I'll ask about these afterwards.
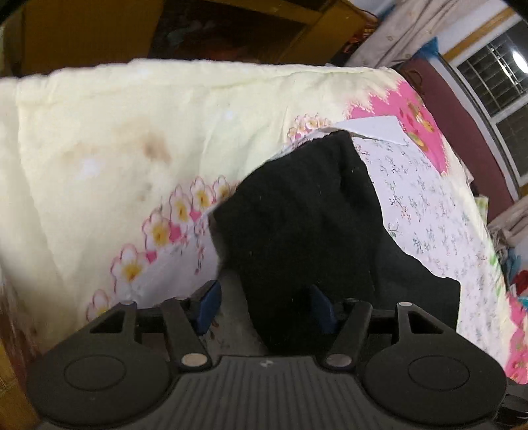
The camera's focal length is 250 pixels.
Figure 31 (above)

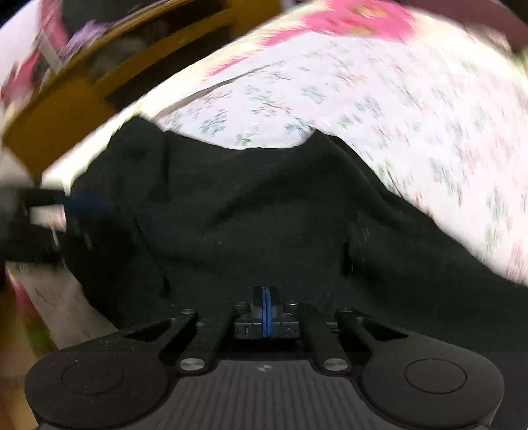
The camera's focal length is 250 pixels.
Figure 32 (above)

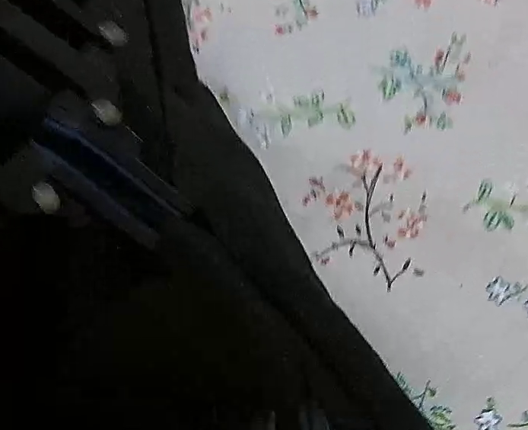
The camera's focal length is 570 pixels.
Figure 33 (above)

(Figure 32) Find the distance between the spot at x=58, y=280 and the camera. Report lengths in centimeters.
Roughly 22.2 cm.
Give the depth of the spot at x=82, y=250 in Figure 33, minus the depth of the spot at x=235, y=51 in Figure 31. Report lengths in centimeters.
-68.7 cm.
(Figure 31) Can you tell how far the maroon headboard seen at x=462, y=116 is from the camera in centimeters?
Roughly 140.0 cm.
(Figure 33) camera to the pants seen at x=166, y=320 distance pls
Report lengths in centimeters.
Roughly 17.2 cm.
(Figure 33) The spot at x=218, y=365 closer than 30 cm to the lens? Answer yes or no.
Yes.
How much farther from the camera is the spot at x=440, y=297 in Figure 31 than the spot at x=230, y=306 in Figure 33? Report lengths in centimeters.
8.7 cm.
